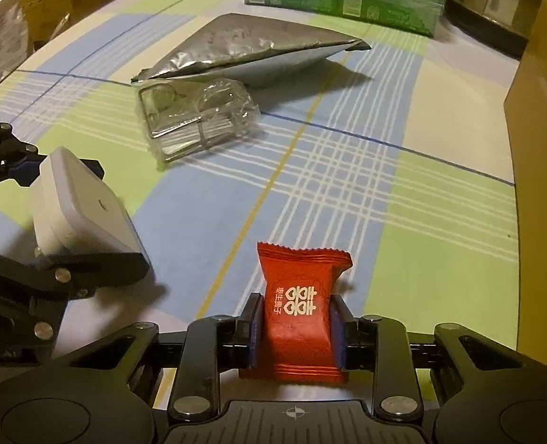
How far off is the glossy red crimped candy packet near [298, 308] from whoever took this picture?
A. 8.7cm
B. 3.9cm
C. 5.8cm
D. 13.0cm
D. 13.0cm
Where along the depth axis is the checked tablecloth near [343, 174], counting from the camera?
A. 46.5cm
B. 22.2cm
B. 22.2cm
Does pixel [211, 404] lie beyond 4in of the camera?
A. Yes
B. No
B. No
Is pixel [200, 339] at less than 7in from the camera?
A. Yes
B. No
A. Yes
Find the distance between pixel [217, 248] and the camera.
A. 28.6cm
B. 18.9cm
B. 18.9cm
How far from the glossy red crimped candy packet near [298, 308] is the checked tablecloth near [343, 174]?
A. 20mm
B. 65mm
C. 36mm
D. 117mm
D. 117mm
